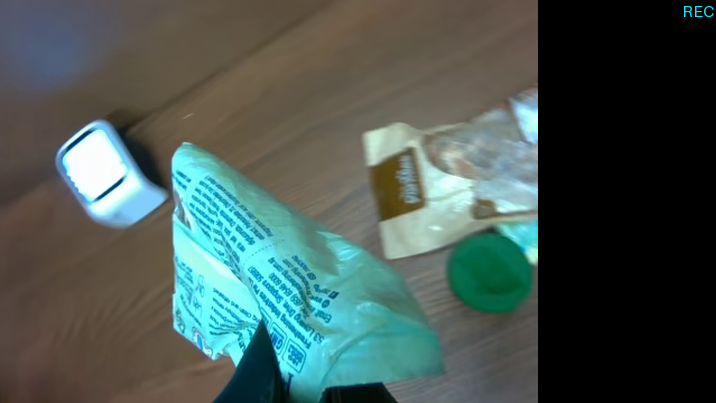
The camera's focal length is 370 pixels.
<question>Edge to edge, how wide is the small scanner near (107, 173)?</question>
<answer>Width-wise, the small scanner near (107, 173) comes in at 139 mm.</answer>
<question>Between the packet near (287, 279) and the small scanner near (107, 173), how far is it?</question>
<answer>Going straight from the small scanner near (107, 173) to the packet near (287, 279) covers 484 mm.</answer>
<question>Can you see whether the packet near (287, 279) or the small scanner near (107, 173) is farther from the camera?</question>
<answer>Between the packet near (287, 279) and the small scanner near (107, 173), the greater distance from the camera belongs to the small scanner.</answer>
